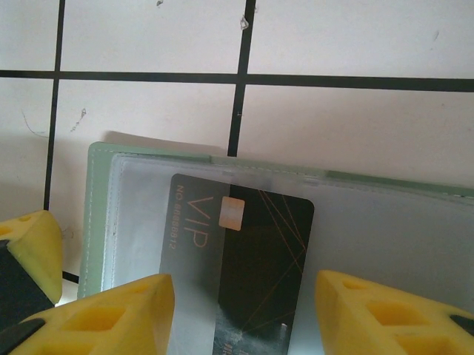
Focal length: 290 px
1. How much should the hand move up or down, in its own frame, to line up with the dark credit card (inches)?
Up by 0.2 in.
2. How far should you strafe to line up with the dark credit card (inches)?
Left by 0.1 in.
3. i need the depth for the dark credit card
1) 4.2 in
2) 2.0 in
1
